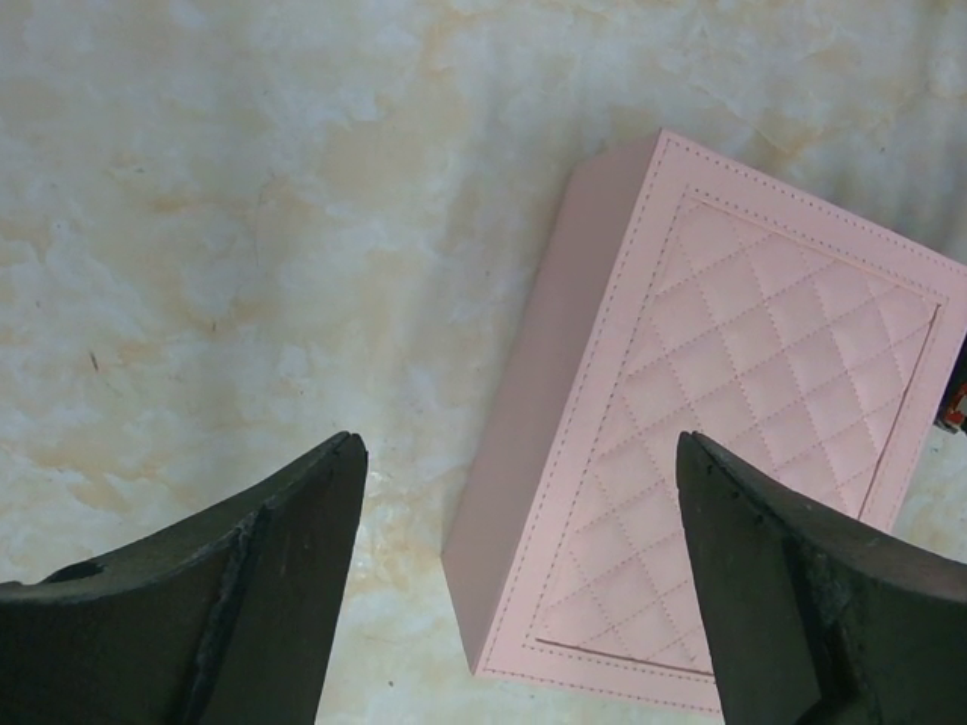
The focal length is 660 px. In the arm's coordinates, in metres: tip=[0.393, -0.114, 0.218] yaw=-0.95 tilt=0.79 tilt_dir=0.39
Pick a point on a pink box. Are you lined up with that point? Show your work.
Pink box: at (741, 317)
Where the gripper would land if lowered straight down: (435, 359)
Error right in the image ~ 0.113 m
Error up in the image ~ 0.025 m
Image right, in the arm's axes = (cos(yaw), sin(yaw)) = (cos(-0.95), sin(-0.95)) = (0.582, -0.813)
Image up, in the arm's axes = (-sin(yaw), cos(yaw)) = (0.813, 0.582)
Move = error right * image right + error up * image up = 0.113 * (0.582, -0.813) + 0.025 * (0.813, 0.582) = (0.086, -0.077) m
Target = tip + move = (0.393, -0.114) + (0.086, -0.077) = (0.479, -0.191) m
Distance to move = sqrt(0.086**2 + (-0.077)**2) = 0.115 m
Lined up (within 0.02 m)? 0.115 >= 0.02, so no
